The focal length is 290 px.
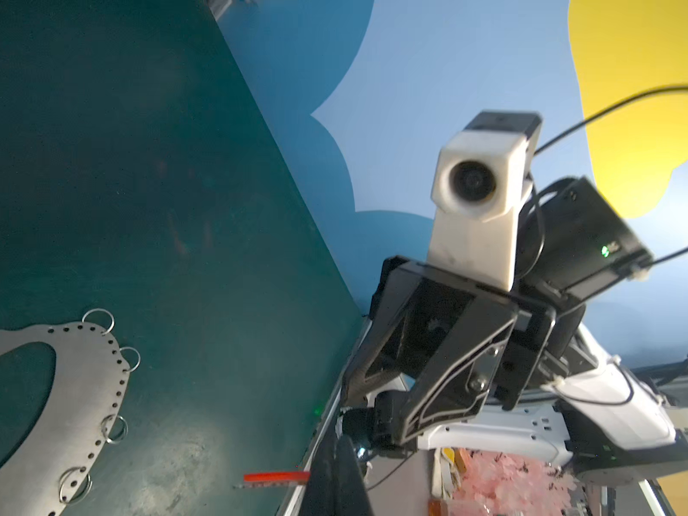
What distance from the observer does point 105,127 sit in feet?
1.061

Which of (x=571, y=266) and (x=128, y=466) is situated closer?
(x=571, y=266)

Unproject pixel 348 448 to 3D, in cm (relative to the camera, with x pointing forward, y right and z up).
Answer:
(8.2, 0.1, -5.3)

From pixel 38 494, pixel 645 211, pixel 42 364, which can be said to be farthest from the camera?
pixel 645 211

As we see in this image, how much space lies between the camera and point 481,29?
19.90 inches

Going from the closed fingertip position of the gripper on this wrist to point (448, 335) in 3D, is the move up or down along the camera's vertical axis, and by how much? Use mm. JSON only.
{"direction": "up", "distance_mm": 22}

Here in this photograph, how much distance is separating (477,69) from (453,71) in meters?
0.037

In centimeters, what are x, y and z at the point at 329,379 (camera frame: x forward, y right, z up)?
(51.8, -2.8, -21.4)

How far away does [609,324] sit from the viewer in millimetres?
593

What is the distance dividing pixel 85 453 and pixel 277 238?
1.192ft

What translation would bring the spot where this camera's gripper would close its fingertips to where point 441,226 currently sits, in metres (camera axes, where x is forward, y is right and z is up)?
(0.086, 0.062, 0.076)

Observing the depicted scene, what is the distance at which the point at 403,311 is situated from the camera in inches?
6.66

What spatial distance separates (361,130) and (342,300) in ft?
1.092

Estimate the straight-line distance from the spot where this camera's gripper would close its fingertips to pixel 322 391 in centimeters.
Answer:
43.4

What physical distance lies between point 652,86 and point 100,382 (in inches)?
30.64

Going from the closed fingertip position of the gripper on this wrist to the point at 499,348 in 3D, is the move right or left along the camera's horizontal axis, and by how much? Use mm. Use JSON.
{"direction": "right", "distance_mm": 83}

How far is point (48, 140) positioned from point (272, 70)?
0.437 m

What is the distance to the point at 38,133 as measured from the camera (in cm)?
26.9

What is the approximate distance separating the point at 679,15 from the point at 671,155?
17.1cm

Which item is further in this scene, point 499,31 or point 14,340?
point 499,31

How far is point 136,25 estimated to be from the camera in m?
0.409

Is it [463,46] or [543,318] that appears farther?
[463,46]

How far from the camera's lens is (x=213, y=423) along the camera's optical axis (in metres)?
0.310

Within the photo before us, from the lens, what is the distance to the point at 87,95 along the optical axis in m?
0.319

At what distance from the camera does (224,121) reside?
49.9cm

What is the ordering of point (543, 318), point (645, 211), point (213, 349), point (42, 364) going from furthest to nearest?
1. point (645, 211)
2. point (213, 349)
3. point (42, 364)
4. point (543, 318)

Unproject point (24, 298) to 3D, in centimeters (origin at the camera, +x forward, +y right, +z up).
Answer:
(21.9, -25.6, -3.0)
